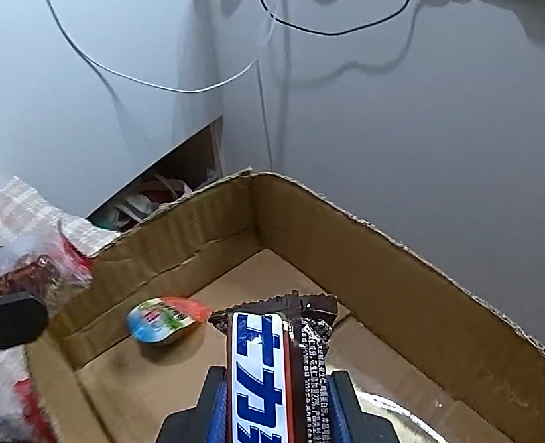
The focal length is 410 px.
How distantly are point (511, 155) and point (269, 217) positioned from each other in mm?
395

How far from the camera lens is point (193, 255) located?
0.251 metres

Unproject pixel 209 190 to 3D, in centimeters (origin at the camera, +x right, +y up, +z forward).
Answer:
(-3.7, 1.9, 24.0)

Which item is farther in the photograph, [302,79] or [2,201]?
[302,79]

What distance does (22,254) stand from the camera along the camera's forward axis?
0.427 ft

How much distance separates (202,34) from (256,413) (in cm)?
64.8

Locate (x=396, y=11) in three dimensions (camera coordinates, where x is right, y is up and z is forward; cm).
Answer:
(15.6, 27.6, 46.2)

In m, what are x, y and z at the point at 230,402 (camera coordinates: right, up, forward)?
(-0.011, -0.047, 0.099)

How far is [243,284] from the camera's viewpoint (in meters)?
0.260

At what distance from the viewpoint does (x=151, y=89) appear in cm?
57.9

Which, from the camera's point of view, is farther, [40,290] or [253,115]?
[253,115]

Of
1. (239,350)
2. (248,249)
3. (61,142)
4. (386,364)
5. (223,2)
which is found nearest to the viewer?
(239,350)

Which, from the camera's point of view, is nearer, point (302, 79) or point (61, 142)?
point (61, 142)

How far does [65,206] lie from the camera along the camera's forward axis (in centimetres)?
51.2

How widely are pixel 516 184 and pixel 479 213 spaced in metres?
0.081

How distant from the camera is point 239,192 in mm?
254

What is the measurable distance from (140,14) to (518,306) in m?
0.742

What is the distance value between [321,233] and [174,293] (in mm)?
98

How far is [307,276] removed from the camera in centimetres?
25.8

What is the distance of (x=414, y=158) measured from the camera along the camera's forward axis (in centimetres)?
57.5

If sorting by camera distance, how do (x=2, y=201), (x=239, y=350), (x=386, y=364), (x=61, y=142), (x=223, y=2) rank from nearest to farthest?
(x=239, y=350), (x=386, y=364), (x=2, y=201), (x=61, y=142), (x=223, y=2)

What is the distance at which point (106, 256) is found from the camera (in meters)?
0.210

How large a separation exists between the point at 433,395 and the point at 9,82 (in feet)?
1.646
